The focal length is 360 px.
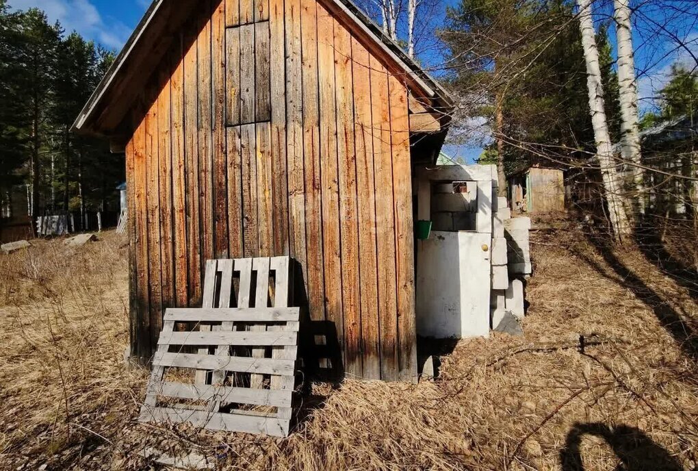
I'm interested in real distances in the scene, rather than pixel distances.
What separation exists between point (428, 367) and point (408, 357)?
1.03 ft

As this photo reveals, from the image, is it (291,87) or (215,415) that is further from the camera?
(291,87)

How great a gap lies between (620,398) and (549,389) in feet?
2.00

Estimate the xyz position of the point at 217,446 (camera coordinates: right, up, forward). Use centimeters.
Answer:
(-113, -182, 312)

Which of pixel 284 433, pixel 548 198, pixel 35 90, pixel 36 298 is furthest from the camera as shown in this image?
pixel 35 90

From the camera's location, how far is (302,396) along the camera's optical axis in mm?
3854

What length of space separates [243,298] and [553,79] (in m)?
13.6

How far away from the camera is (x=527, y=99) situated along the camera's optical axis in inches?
530

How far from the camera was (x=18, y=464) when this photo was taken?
9.65ft

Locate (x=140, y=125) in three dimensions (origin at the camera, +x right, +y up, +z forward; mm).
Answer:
(-2766, 1458, 4797)

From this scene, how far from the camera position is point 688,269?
6.34 m

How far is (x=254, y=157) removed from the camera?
446 cm

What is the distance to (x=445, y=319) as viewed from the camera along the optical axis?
538 centimetres

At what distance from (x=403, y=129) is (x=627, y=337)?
4029mm

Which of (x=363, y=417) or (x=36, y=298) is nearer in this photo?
(x=363, y=417)

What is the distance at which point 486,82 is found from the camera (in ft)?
13.0

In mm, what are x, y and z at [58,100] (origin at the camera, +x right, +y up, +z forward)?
(-19657, 9099, 24453)

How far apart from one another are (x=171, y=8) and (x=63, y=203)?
110 ft

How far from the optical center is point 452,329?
536 cm

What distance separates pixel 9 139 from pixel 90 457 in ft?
87.5

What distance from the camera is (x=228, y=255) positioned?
4492 mm

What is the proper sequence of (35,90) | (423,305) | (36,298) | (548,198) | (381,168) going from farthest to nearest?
(35,90), (548,198), (36,298), (423,305), (381,168)

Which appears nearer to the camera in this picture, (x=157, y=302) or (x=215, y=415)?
(x=215, y=415)
